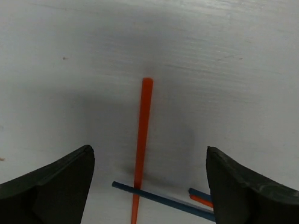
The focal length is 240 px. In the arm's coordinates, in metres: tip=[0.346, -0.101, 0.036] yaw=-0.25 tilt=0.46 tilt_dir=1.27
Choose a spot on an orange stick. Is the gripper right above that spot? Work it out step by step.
Orange stick: pixel (141, 154)
Spot straight below the gripper: (149, 133)
Gap right in the picture ≈ -0.007 m
Gap up in the picture ≈ -0.018 m
Picture right, in the arm's axes = (cos(yaw), sin(yaw)) = (cos(-0.25), sin(-0.25)) = (0.969, -0.247)
Picture up, in the arm's axes = (-sin(yaw), cos(yaw)) = (0.247, 0.969)
Move = gap right · picture right + gap up · picture up = -0.007 · (0.969, -0.247) + (-0.018) · (0.247, 0.969) = (-0.011, -0.016) m
Target = tip + move = (0.346, -0.101) + (-0.011, -0.016) = (0.335, -0.117) m
Length of the move = √((-0.011)² + (-0.016)²) = 0.019 m
Lined up (within 0.02 m)? 0.019 < 0.02, so yes
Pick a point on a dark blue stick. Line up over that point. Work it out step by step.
Dark blue stick: pixel (165, 200)
Spot straight below the gripper: (149, 133)
Gap right in the picture ≈ 0.012 m
Gap up in the picture ≈ -0.062 m
Picture right, in the arm's axes = (cos(yaw), sin(yaw)) = (cos(-0.25), sin(-0.25)) = (0.969, -0.247)
Picture up, in the arm's axes = (-sin(yaw), cos(yaw)) = (0.247, 0.969)
Move = gap right · picture right + gap up · picture up = 0.012 · (0.969, -0.247) + (-0.062) · (0.247, 0.969) = (-0.004, -0.063) m
Target = tip + move = (0.346, -0.101) + (-0.004, -0.063) = (0.342, -0.164) m
Length of the move = √((-0.004)² + (-0.063)²) = 0.063 m
Lined up before the move (within 0.02 m)? 0.063 ≥ 0.02, so no
